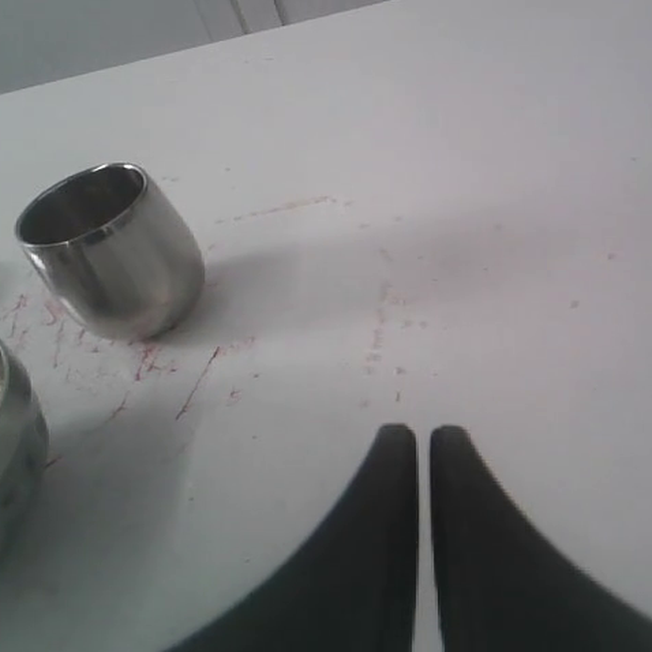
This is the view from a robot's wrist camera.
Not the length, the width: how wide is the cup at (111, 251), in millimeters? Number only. 74
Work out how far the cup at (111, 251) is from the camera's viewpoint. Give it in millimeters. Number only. 331
